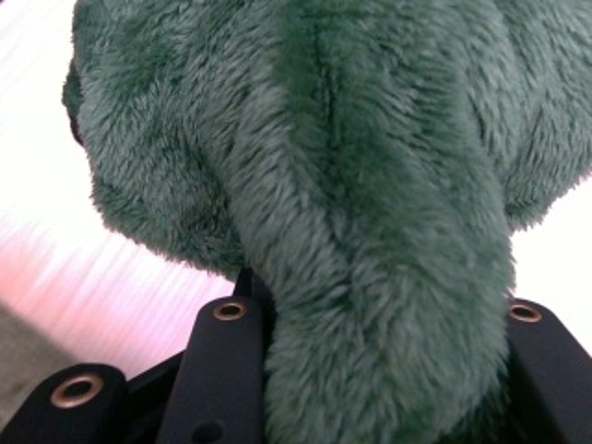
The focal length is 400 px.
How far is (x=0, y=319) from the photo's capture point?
257 millimetres

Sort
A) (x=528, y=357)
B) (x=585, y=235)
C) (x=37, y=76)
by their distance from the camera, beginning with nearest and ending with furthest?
(x=528, y=357), (x=585, y=235), (x=37, y=76)

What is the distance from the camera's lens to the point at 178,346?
10.35 inches

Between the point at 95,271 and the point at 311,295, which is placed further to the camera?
the point at 95,271

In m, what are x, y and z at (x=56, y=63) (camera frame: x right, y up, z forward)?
(-0.205, 0.136, 0.353)

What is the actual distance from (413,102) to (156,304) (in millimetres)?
248

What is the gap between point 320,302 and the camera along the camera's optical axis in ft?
0.211

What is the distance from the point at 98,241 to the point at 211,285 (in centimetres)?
9.0

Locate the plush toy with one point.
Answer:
(359,185)

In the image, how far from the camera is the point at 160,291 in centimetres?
27.6

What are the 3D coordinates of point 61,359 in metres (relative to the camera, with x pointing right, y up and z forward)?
(-0.144, -0.085, 0.253)

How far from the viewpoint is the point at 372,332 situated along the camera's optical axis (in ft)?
0.197

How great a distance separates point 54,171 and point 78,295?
103mm

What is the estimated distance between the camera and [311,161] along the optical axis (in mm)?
67

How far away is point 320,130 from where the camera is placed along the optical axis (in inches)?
2.64

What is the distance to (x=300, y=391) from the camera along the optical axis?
60 millimetres

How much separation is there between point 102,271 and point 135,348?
0.060m

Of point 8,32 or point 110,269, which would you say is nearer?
point 110,269
